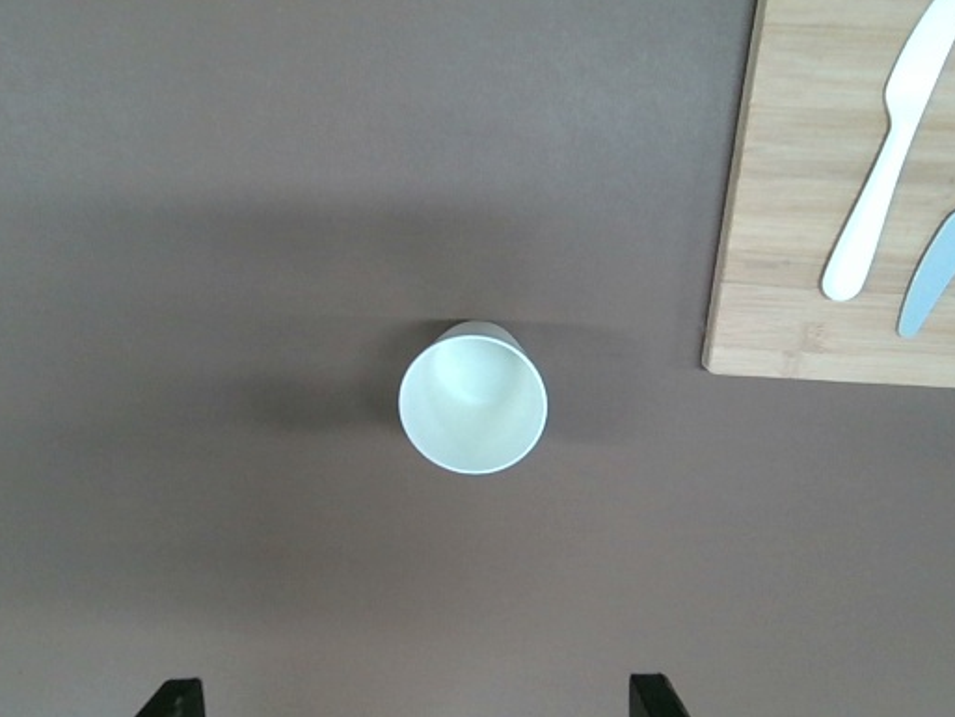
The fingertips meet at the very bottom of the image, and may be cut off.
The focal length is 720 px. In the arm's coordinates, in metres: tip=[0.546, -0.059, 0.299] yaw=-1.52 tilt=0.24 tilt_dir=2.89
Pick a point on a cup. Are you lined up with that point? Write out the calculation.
Cup: at (473, 393)
Going straight down, the gripper lands at: (473, 362)
Gap right in the picture ≈ 0.000 m
Gap up in the picture ≈ -0.020 m
Picture right, in the arm's axes = (cos(yaw), sin(yaw)) = (cos(-1.52), sin(-1.52)) = (0.051, -0.999)
Picture up, in the arm's axes = (-sin(yaw), cos(yaw)) = (0.999, 0.051)
Move = gap right · picture right + gap up · picture up = 0.000 · (0.051, -0.999) + (-0.020) · (0.999, 0.051) = (-0.020, -0.001) m
New position = tip + move = (0.546, -0.059) + (-0.020, -0.001) = (0.526, -0.060) m
Distance to move = √((-0.020)² + (-0.001)²) = 0.02002 m
Lined up (within 0.02 m)? 0.02002 ≥ 0.02, so no
